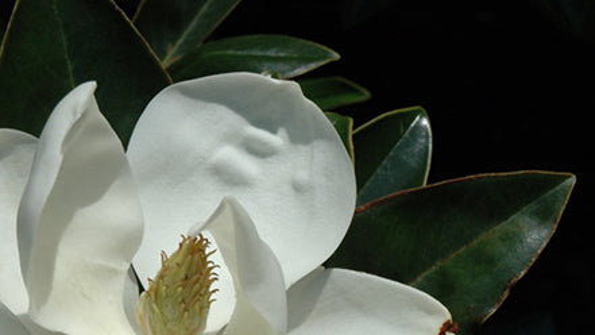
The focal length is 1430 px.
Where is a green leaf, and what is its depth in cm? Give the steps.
Location: (460, 237)
Opposite edges: (333, 264), (563, 210)
Span in the image = √((563 − 333)² + (264 − 210)²) = 236 px
True span ≈ 7.1 cm
Distance from the camera = focal length × true span ÷ span in the image = 1430 × 7.1 ÷ 236 = 43.0 cm
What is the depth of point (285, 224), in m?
0.410
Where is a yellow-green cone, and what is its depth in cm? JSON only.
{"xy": [177, 297], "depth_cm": 40.1}
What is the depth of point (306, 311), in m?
0.408
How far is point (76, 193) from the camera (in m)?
0.389
